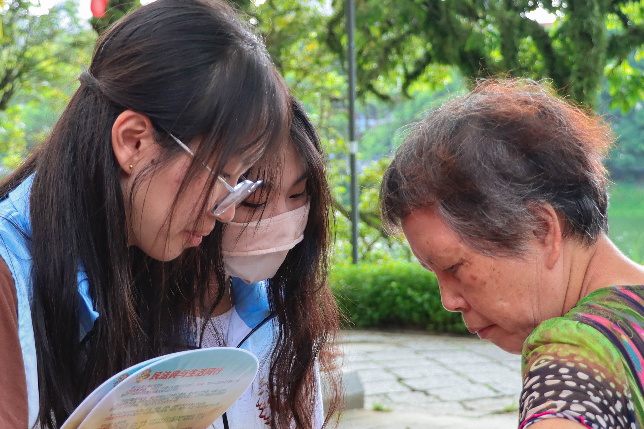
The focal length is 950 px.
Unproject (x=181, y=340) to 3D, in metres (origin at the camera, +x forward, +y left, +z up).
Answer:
(1.51, 0.22, -0.20)

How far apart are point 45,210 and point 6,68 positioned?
637 inches

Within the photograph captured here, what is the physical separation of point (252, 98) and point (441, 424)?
4.55 m

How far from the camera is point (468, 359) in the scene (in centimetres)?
788

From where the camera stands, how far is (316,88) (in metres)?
14.3

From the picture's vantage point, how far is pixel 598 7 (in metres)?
12.1

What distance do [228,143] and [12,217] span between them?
286mm

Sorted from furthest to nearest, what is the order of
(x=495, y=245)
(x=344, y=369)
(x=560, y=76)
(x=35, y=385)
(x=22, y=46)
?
1. (x=22, y=46)
2. (x=560, y=76)
3. (x=344, y=369)
4. (x=495, y=245)
5. (x=35, y=385)

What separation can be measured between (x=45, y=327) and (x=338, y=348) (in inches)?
40.4

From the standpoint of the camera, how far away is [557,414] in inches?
39.7

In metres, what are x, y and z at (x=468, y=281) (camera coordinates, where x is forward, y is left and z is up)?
(1.28, -0.20, -0.09)

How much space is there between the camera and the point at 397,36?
536 inches

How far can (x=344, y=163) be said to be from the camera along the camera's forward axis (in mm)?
15072

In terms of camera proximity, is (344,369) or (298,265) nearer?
(298,265)

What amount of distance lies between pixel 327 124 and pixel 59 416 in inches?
542

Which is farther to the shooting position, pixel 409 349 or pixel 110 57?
pixel 409 349

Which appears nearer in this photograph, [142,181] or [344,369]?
[142,181]

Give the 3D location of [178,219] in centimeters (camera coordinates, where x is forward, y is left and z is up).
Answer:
(126, 19, -1)

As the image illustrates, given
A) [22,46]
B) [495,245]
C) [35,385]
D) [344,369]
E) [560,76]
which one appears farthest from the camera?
[22,46]

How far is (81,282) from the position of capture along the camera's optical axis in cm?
116

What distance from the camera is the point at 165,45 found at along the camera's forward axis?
3.98ft

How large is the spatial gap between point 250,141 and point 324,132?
1303 cm

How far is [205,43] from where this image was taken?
48.4 inches
